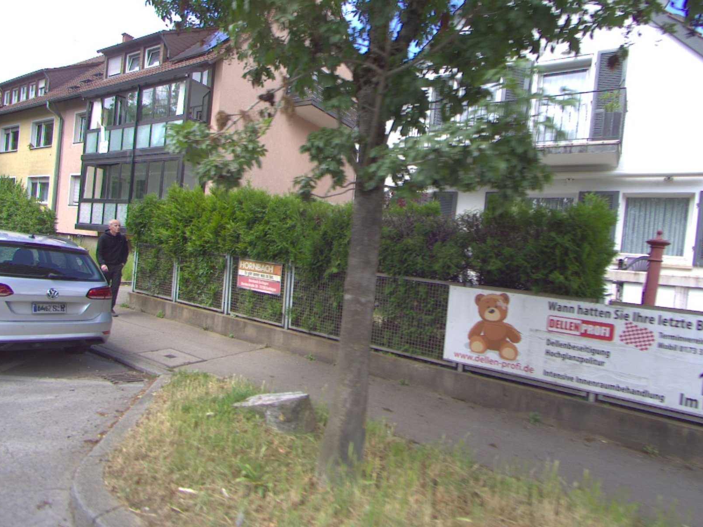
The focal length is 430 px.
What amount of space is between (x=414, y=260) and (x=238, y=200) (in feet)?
10.6

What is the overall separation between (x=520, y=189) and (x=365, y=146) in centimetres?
99

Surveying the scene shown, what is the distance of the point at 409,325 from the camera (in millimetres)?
5723

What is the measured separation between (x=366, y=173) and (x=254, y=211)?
4.86 m

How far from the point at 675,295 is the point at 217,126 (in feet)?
22.5

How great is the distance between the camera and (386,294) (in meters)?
5.87

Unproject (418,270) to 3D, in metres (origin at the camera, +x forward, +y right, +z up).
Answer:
(5.73, 0.89, -0.10)

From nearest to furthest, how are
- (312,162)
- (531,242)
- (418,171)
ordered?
(418,171) → (312,162) → (531,242)

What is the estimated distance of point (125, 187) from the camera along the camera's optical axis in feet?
64.4

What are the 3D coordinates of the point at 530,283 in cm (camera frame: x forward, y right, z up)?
(538, 223, -25)

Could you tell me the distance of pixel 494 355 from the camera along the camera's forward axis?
5.05 meters

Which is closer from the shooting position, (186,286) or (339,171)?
(339,171)

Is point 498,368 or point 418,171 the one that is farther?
point 498,368

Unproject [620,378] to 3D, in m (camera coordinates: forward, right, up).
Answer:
(4.34, 2.72, -1.12)

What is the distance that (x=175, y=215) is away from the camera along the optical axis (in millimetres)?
8163

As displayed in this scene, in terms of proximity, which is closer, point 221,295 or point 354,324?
point 354,324

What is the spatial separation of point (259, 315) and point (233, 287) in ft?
2.69

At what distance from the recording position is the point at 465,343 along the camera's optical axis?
521 cm

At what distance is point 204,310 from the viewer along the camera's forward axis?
26.0ft

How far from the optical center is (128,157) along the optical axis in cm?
1605

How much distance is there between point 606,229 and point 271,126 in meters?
4.05

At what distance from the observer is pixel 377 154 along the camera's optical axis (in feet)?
8.04

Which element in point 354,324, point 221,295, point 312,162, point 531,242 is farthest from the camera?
point 221,295
